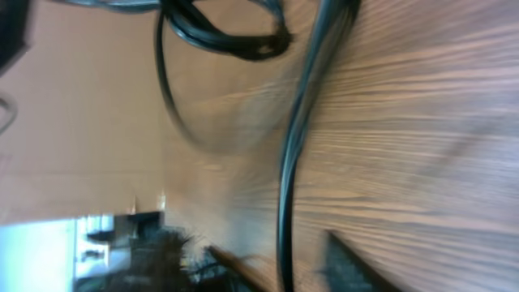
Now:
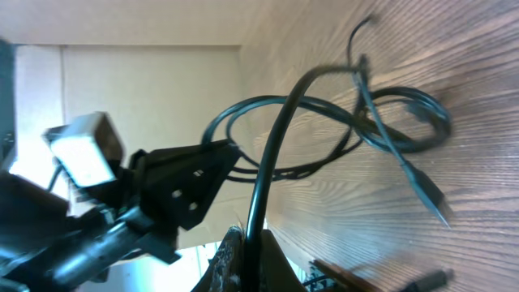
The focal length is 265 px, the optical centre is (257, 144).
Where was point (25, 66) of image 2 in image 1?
out of view
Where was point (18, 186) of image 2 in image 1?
moved
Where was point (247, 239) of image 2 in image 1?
on the gripper
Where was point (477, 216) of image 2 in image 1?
[370, 223]
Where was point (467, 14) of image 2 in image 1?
[407, 36]
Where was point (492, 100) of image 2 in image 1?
[408, 121]
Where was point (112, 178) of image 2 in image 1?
out of view
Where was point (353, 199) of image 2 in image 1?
[261, 191]
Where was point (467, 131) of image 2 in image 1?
[381, 145]
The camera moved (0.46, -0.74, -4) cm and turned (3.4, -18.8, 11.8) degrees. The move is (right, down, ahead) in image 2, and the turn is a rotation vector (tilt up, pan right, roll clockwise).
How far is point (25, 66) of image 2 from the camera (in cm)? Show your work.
Match in image 1: out of view, so can't triangulate
Estimated depth: about 87.0 cm
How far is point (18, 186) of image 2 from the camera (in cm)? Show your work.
Match in image 1: it moved, so can't triangulate
Estimated depth: about 20.2 cm
